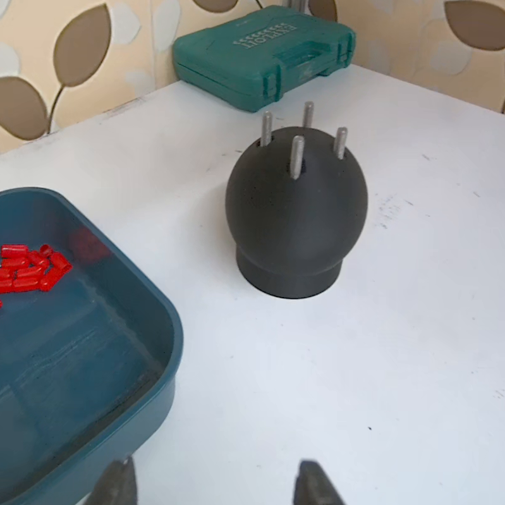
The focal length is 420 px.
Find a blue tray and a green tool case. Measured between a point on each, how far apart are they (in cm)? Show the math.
Blue tray: pixel (32, 395), depth ~ 30.9 cm
Green tool case: pixel (251, 58), depth ~ 60.2 cm
Offset in the image plane ~ 39.6 cm
Depth offset = 60.2 - 30.9 = 29.3 cm
Straight-line distance = sqrt(offset in the image plane**2 + depth offset**2) = sqrt(39.6**2 + 29.3**2) = 49.3 cm
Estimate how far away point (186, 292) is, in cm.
37.7
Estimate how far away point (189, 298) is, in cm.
37.1
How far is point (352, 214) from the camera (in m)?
0.320
